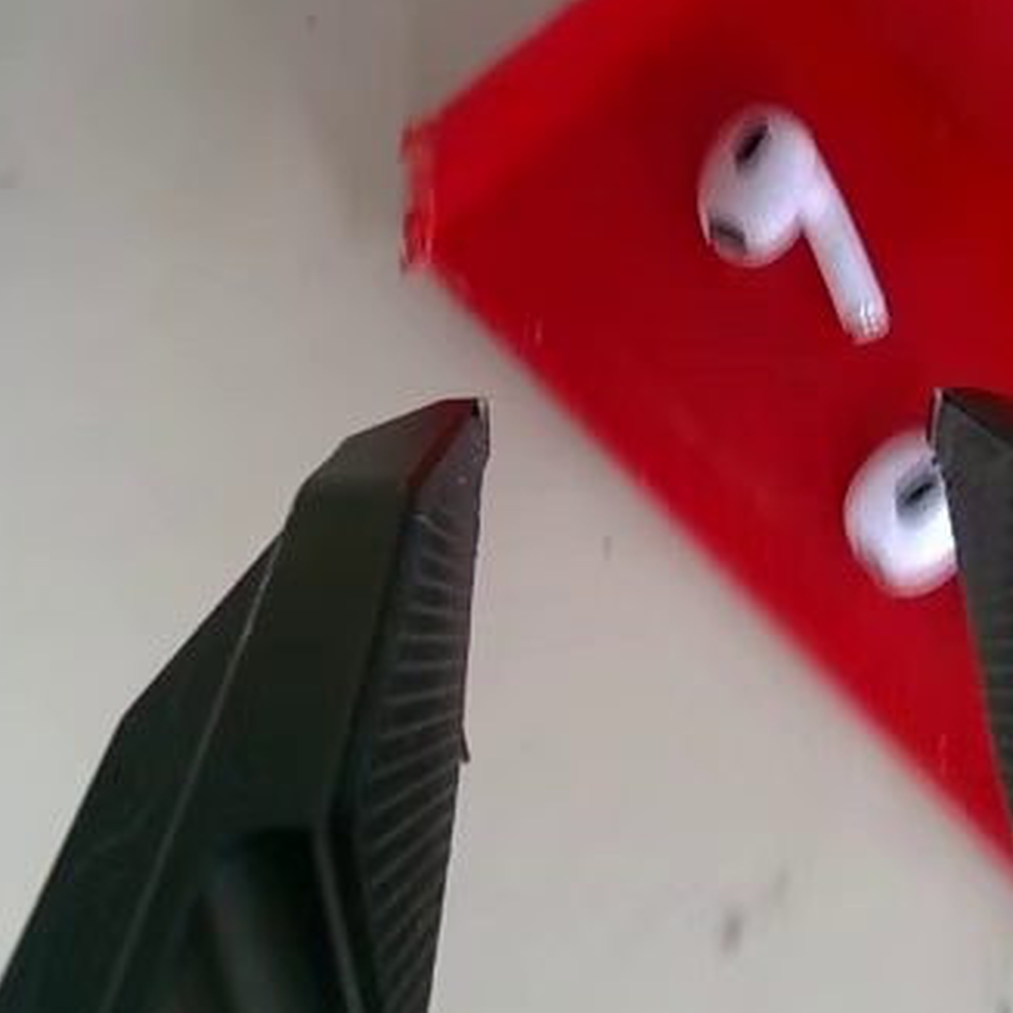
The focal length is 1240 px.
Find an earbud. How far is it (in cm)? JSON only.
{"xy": [769, 190], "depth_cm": 17.3}
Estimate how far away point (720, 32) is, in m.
0.190
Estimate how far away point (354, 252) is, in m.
0.179
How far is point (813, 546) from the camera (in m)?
0.177
